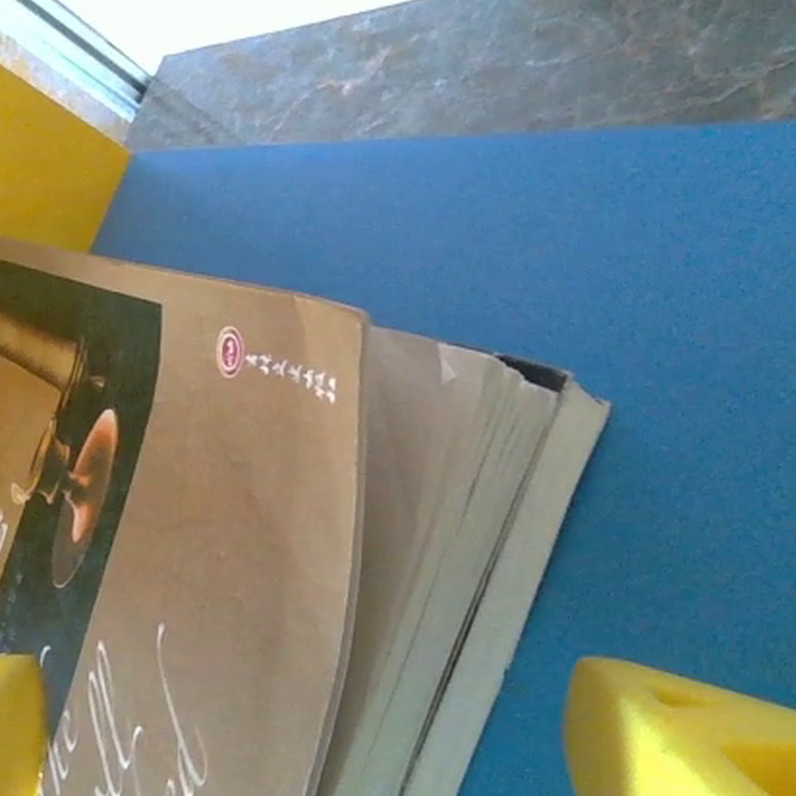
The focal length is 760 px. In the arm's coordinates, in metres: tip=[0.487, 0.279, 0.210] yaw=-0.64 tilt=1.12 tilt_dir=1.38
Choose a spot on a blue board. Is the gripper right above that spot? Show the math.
Blue board: at (719, 275)
Going straight down, the gripper lands at: (362, 701)
Error right in the image ≈ 0.052 m
Error up in the image ≈ 0.061 m
Image right, in the arm's axes = (cos(yaw), sin(yaw)) = (cos(-0.64), sin(-0.64)) = (0.802, -0.597)
Image up, in the arm's axes = (-sin(yaw), cos(yaw)) = (0.597, 0.802)
Move = error right × image right + error up × image up = 0.052 × (0.802, -0.597) + 0.061 × (0.597, 0.802) = (0.078, 0.018) m
Goal = tip + move = (0.487, 0.279) + (0.078, 0.018) = (0.565, 0.297) m
Distance to move = √(0.078² + 0.018²) = 0.080 m
Lined up (within 0.02 m)? 0.080 ≥ 0.02, so no
